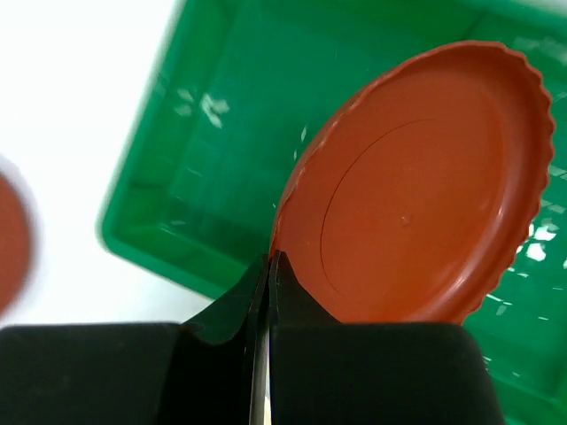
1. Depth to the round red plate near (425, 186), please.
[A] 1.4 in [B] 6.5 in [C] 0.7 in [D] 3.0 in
B
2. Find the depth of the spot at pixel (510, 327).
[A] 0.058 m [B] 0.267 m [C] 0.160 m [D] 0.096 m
B
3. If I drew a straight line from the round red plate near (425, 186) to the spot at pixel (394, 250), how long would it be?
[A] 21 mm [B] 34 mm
B
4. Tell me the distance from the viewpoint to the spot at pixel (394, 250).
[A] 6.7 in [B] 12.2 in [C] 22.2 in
A
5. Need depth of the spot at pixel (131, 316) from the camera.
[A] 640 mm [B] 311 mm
B
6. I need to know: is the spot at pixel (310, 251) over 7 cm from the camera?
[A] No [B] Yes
B
